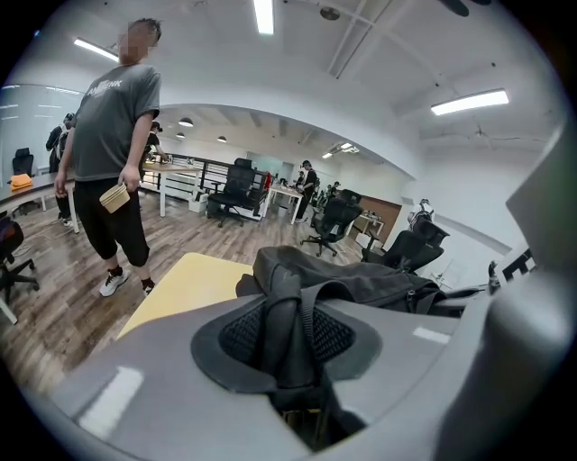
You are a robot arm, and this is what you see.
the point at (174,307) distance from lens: 201mm
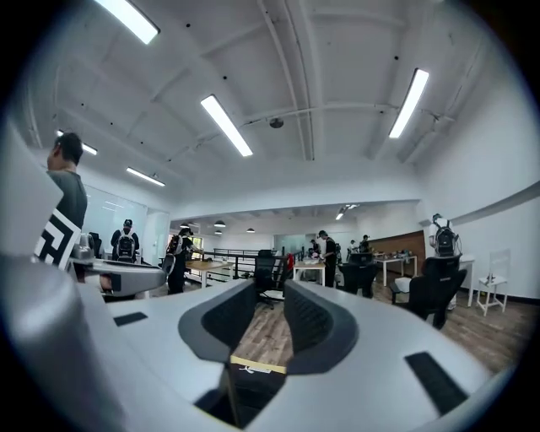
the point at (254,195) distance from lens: 3553mm
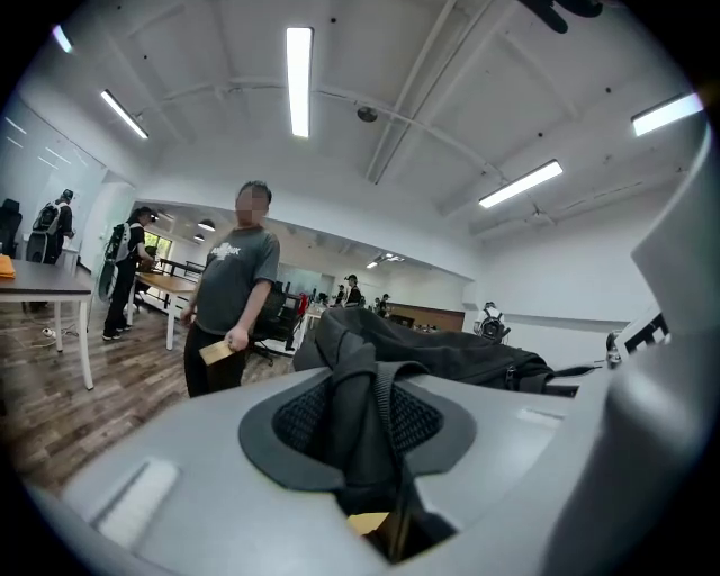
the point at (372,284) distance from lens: 5574mm
